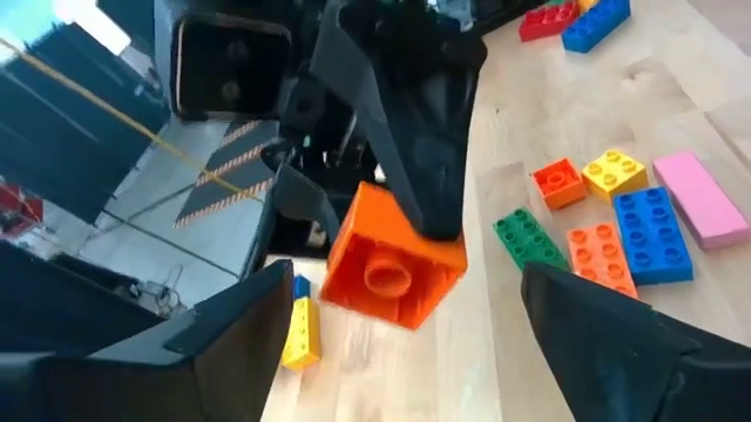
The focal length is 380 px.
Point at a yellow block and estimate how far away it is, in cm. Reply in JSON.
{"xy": [300, 355], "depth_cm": 35.5}
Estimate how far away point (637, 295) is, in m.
0.230
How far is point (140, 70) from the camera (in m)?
4.395
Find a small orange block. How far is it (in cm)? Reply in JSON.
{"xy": [394, 270], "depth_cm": 10.3}
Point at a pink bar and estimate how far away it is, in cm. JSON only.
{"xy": [708, 210], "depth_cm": 24.1}
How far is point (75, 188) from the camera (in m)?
4.519
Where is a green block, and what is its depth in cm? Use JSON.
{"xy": [525, 239], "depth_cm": 29.7}
